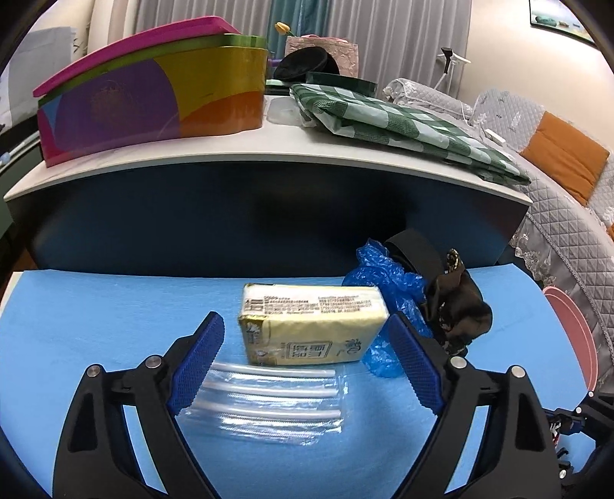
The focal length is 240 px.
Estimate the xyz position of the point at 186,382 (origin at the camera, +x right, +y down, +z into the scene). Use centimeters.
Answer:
(-4.3, 4.7, 6.6)

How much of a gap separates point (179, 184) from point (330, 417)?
16.2 cm

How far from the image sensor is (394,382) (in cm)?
12.9

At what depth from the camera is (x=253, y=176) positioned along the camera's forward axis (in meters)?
0.128

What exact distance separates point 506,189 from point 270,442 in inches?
10.91

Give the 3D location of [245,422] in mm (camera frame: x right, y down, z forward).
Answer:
(-34, 94, 101)

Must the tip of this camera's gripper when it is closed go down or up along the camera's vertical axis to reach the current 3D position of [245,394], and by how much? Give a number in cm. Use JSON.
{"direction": "down", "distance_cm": 4.7}

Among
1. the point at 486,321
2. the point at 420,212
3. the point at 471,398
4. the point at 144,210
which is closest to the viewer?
the point at 471,398

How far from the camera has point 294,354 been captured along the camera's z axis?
11.8 centimetres

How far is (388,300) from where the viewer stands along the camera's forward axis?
0.131 m

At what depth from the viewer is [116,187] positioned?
113mm

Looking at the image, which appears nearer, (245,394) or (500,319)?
(245,394)

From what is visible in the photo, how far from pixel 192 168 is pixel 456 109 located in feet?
6.073

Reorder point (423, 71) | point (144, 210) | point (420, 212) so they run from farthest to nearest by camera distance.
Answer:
point (423, 71) → point (420, 212) → point (144, 210)

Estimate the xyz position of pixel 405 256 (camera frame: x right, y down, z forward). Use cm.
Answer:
(6.5, 0.4, 14.7)

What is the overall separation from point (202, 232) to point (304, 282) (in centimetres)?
8.5

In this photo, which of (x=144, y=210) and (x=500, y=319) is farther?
(x=500, y=319)

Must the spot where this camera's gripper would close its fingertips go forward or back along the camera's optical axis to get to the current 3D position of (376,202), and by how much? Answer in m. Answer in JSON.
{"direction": "forward", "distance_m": 0.020}

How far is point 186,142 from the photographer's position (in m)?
0.128

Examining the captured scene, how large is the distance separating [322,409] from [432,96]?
177.0 centimetres

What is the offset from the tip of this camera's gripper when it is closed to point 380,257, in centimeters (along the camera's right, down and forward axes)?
(4.7, -3.0, 1.3)

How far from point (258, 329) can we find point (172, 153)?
109 mm

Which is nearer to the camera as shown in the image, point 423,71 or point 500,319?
point 500,319

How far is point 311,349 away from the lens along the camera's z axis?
0.115 meters

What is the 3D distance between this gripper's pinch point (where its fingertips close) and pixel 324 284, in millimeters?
55

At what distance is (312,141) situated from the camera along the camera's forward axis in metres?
0.141

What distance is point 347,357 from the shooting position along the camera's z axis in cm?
12.8
